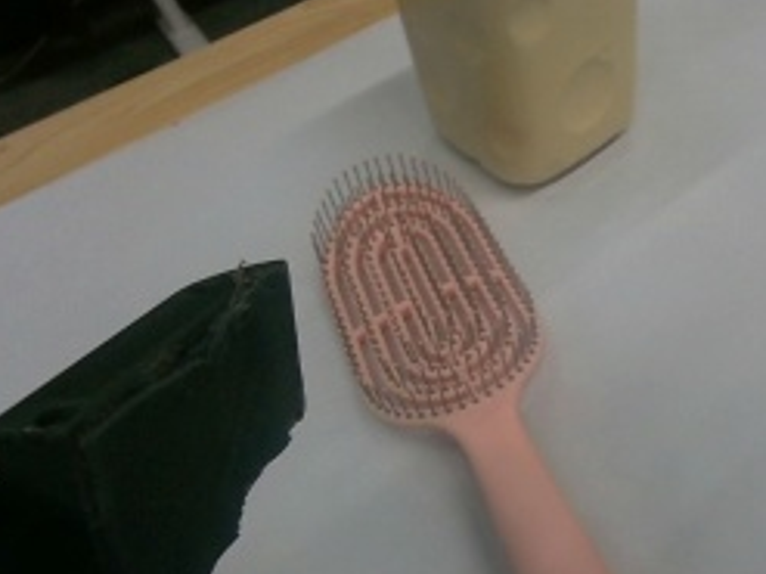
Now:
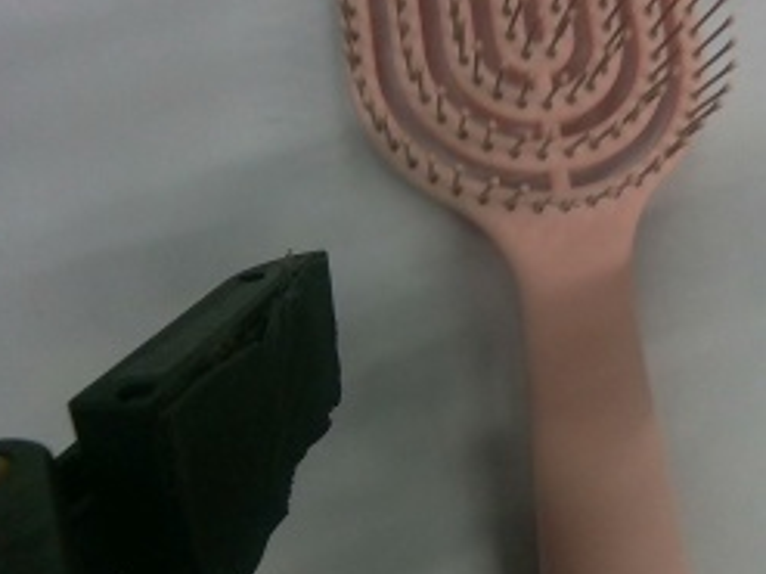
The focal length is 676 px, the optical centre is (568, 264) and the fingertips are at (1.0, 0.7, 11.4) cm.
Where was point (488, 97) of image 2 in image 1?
[427, 371]
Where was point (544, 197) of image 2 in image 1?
[465, 401]
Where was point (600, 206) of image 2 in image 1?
[494, 394]
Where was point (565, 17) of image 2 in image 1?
[457, 325]
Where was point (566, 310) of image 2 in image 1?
[489, 445]
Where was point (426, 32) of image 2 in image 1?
[393, 357]
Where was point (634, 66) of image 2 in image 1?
[498, 333]
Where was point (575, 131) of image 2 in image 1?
[475, 369]
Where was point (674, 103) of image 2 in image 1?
[524, 340]
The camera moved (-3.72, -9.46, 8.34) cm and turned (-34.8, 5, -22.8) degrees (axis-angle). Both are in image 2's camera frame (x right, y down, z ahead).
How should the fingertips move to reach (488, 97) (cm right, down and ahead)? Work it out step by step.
Match in image 1: (427, 371)
Lens distortion: small
Without the rotation = (427, 371) rotated by (34.8, -5, 22.8) degrees = (398, -145)
Shift in y = -145 - 97 = -242 px
Pixels from centre = -145 - 264 = -409 px
Depth = (focal length × move down - pixels from centre × move ahead) / shift = (676 × (-9.46) - (-409) × 8.34) / (-242) = (-6394.96 - (-3411.06)) / (-242) = -2983.9 / (-242) = 12.3 cm
Right of the camera = (x - centre x) × depth / focal length = (488 - 568) × 12.3 / 676 = -1.5 cm
Down from the camera = (y - centre y) × depth / focal length = (97 - 264) × 12.3 / 676 = -3.0 cm
Offset = (right, down, depth) - fingertips = (-1.5, -3.0, 12.3) - (1.0, 0.7, 11.4) = (-2.5, -3.7, 0.9) cm
Between the fingers? no
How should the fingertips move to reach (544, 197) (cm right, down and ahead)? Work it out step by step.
Match in image 1: (465, 401)
Lens distortion: small
Without the rotation = (465, 401) rotated by (34.8, -5, 22.8) degrees = (430, -90)
Shift in y = -90 - 197 = -287 px
Pixels from centre = -90 - 264 = -354 px
Depth = (focal length × move down - pixels from centre × move ahead) / shift = (676 × (-9.46) - (-354) × 8.34) / (-287) = (-6394.96 - (-2952.36)) / (-287) = -3442.6 / (-287) = 12.0 cm
Right of the camera = (x - centre x) × depth / focal length = (544 - 568) × 12.0 / 676 = -0.4 cm
Down from the camera = (y - centre y) × depth / focal length = (197 - 264) × 12.0 / 676 = -1.2 cm
Offset = (right, down, depth) - fingertips = (-0.4, -1.2, 12.0) - (1.0, 0.7, 11.4) = (-1.4, -1.9, 0.6) cm
Between the fingers? maybe
